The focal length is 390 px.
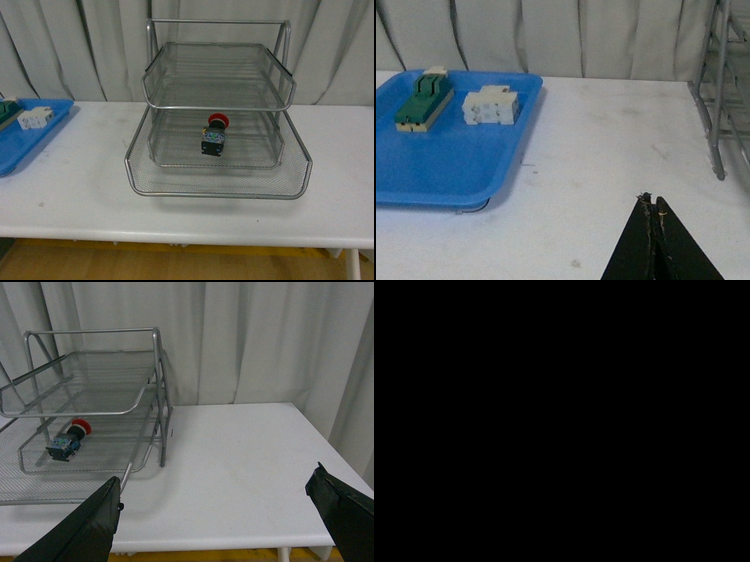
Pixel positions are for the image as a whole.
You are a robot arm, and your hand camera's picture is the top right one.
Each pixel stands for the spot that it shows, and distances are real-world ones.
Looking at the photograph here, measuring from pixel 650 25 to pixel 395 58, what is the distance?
1.568 feet

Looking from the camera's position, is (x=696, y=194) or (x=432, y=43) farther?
(x=432, y=43)

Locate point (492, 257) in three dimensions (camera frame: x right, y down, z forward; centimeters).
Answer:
(-7.0, 11.8, 41.3)

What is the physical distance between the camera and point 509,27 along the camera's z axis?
2.241 ft

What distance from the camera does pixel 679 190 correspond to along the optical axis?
1.574ft

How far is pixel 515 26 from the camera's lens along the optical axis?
2.255 feet

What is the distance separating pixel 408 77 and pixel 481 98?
188 millimetres

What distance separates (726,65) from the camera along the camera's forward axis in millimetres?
488

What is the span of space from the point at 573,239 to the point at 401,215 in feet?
0.649

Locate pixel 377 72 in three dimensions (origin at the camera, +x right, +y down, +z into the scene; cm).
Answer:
(-35.2, -13.0, 78.1)

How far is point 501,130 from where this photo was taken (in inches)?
23.76

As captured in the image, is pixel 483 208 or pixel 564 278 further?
pixel 483 208

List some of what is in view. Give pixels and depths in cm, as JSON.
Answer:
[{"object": "green-and-beige block", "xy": [423, 100], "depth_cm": 63.8}]

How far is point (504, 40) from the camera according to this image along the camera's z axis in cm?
70.2

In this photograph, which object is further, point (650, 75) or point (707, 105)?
point (650, 75)

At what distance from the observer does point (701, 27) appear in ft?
2.103

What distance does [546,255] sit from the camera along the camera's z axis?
16.13 inches

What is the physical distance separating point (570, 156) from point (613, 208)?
0.371ft
